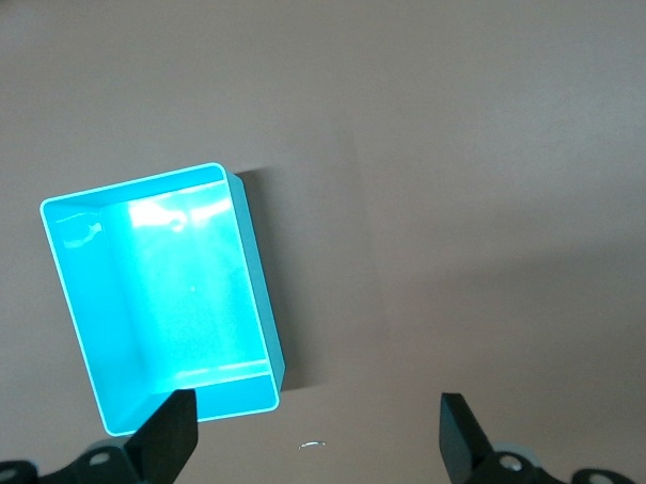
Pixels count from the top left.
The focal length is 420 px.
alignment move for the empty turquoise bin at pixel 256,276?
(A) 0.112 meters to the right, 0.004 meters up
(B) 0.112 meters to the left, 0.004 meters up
B
